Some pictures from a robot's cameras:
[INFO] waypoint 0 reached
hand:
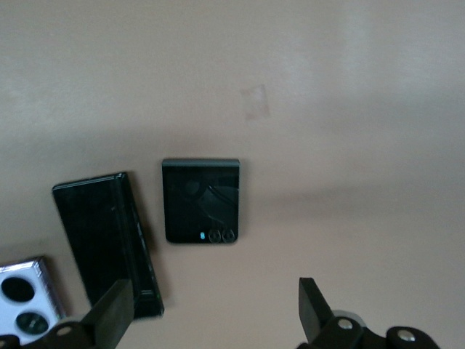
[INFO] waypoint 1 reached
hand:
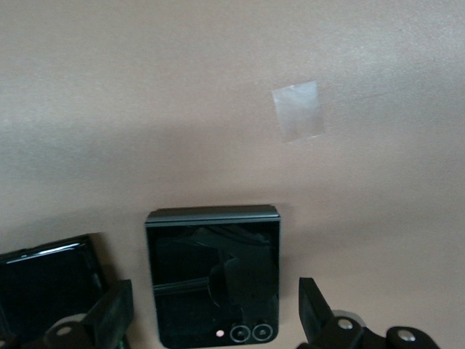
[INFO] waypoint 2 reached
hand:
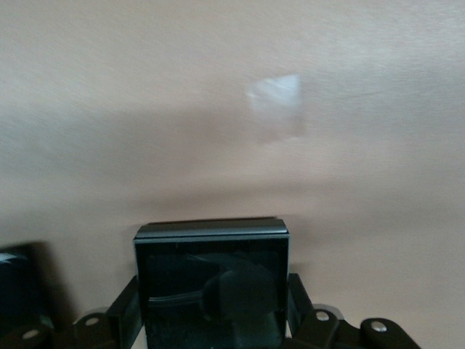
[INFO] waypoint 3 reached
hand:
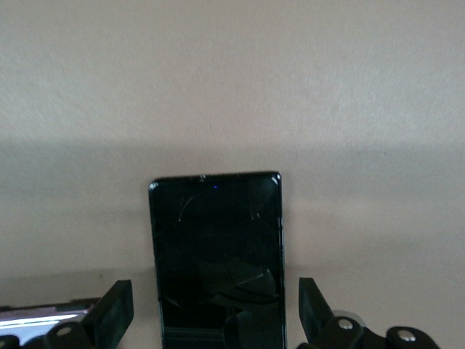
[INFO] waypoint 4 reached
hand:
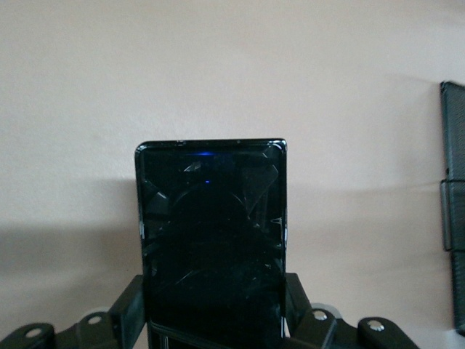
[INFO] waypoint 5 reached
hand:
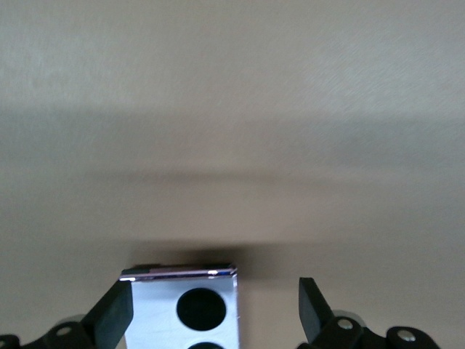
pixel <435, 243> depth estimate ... 19 centimetres
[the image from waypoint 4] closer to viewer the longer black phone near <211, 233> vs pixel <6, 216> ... the longer black phone near <211, 233>
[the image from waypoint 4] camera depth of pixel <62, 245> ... 20 centimetres
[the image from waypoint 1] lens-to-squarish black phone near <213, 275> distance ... 15 centimetres
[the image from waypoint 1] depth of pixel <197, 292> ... 16 centimetres
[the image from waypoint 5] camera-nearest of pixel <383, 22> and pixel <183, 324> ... pixel <383, 22>
